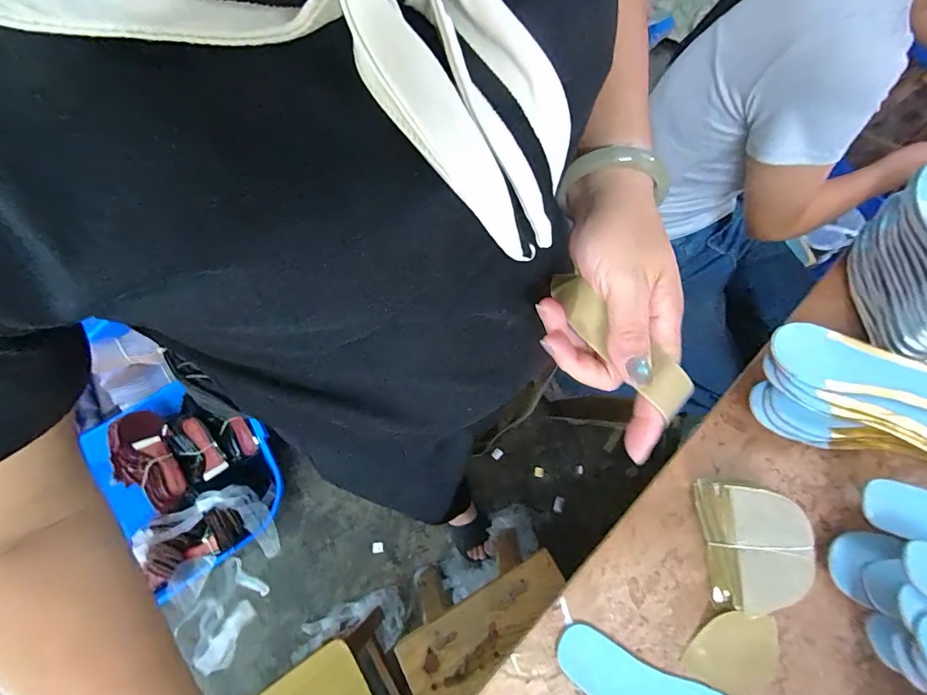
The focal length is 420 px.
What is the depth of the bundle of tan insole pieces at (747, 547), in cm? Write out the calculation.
Edge pixels: (752, 486), (752, 616)
True span ≈ 15.8 cm
Apparent span = 616 - 486 = 130 px
Depth = focal length * true span / apparent span = 420 * 15.8 / 130 = 51.0 cm
